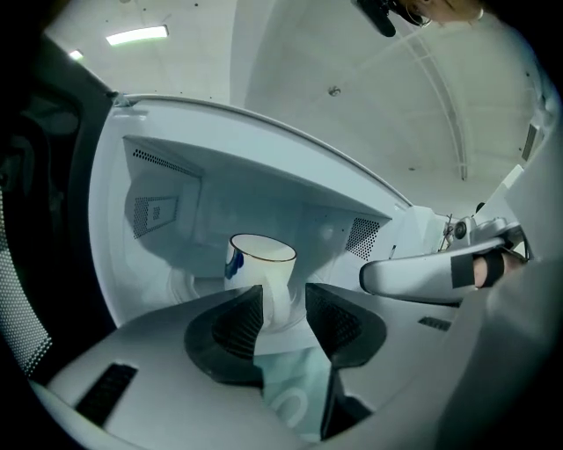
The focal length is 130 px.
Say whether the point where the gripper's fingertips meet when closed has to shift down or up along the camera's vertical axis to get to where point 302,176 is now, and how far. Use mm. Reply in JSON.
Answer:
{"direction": "up", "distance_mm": 89}

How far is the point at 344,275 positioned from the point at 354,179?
15.1cm

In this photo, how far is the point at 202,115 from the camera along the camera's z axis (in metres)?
0.07

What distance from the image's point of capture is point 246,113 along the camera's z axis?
7.2 centimetres

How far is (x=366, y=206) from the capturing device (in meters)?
0.13

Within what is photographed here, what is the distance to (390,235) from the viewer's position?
0.15 meters

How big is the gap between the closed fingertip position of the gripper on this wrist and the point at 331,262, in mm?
141

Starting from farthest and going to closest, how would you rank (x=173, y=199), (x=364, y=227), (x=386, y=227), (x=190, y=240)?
1. (x=190, y=240)
2. (x=173, y=199)
3. (x=364, y=227)
4. (x=386, y=227)

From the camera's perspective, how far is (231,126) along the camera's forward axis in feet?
0.24

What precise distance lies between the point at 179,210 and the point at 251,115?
27.0 cm

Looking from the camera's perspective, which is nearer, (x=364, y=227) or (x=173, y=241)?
(x=364, y=227)

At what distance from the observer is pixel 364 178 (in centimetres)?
11.4

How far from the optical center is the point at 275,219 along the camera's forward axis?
0.37 m

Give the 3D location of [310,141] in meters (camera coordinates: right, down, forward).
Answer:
(0.021, -0.062, 0.091)

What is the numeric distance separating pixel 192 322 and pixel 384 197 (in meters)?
0.19

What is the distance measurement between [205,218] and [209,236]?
0.05m

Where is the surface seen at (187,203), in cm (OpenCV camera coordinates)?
(-21.4, -4.4, 26.4)

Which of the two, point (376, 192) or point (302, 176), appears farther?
point (376, 192)

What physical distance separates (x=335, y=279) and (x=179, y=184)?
1.119 ft

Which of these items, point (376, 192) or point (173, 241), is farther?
point (173, 241)

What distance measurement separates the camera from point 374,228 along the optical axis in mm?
162

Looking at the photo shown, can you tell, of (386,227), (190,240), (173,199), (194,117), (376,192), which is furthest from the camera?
(190,240)

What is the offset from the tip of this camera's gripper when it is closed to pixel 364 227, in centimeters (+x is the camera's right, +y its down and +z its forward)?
(11.3, -4.7, 6.7)

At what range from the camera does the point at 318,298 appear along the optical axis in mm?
79

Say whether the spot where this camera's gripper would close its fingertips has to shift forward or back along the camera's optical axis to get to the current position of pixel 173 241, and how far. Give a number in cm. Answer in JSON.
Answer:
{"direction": "forward", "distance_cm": 11.7}

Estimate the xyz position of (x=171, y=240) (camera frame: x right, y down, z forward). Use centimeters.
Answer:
(-21.9, 3.5, 21.7)

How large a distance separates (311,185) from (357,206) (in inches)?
3.04
